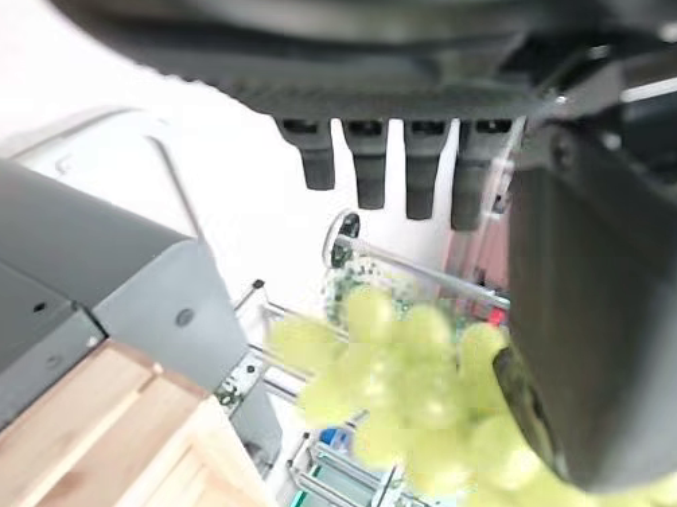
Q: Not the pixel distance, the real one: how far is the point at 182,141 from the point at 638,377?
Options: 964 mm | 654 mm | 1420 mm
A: 964 mm
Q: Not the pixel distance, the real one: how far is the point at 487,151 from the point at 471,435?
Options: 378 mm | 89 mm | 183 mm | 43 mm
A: 89 mm
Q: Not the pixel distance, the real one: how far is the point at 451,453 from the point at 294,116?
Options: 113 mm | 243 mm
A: 113 mm
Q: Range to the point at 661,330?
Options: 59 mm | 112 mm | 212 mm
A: 59 mm
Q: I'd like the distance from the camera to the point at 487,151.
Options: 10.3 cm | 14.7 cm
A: 10.3 cm
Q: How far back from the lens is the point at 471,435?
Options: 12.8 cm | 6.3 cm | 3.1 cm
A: 12.8 cm
